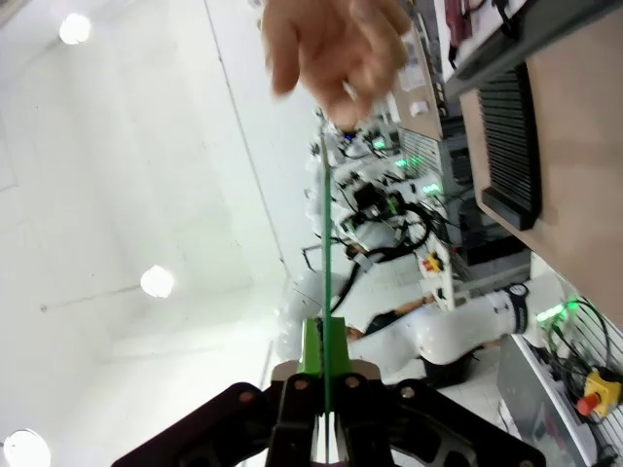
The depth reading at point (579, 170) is 0.38 m.
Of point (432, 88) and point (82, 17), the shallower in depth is point (432, 88).
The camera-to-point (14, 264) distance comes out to 3.36 m.
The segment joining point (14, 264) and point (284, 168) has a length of 4.12 m.
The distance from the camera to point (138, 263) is 5.60 m.
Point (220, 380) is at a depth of 3.81 m.
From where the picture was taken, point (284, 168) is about 5.09 m away.
